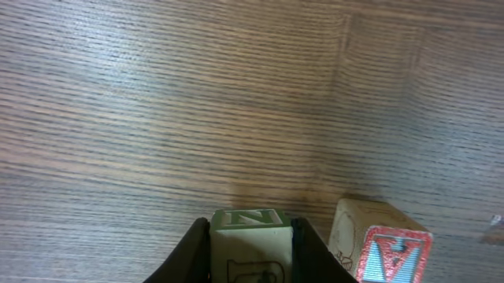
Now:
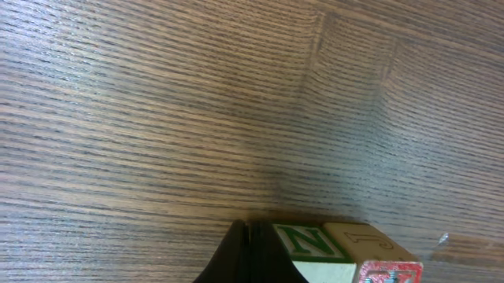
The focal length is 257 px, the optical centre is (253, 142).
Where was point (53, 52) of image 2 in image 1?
[141, 72]
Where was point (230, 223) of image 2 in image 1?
[277, 201]
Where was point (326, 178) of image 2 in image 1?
[362, 161]
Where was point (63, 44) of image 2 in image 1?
[147, 65]
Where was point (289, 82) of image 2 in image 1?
[322, 78]
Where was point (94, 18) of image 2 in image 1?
[167, 44]
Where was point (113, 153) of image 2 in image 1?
[184, 145]
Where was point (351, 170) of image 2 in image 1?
[386, 154]
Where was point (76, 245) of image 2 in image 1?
[160, 217]
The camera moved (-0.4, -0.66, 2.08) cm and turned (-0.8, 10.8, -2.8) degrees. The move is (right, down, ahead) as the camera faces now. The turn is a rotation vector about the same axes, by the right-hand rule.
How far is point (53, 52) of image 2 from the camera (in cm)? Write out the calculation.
Match in image 1: (141, 72)
Lens distortion: small
Without the rotation = (141, 72) rotated by (0.8, -10.8, 2.8) degrees = (81, 53)
Shift in x = 81 - 53 = 28 px
Pixels from centre = 81 - 253 = -172 px
Depth = (focal length * move right - pixels from centre * move ahead) / shift = (257 * (-0.4) - (-172) * 2.08) / 28 = (-102.8 - (-357.76)) / 28 = 254.96 / 28 = 9.1 cm
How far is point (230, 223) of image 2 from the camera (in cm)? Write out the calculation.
Match in image 1: (277, 201)
Lens distortion: small
Without the rotation = (277, 201) rotated by (0.8, -10.8, 2.8) degrees = (226, 197)
Shift in y = 197 - 223 = -26 px
Pixels from centre = 197 - 142 = 55 px
Depth = (focal length * move down - pixels from centre * move ahead) / shift = (257 * (-0.66) - 55 * 2.08) / (-26) = (-169.62 - 114.4) / (-26) = -284.02 / (-26) = 10.9 cm
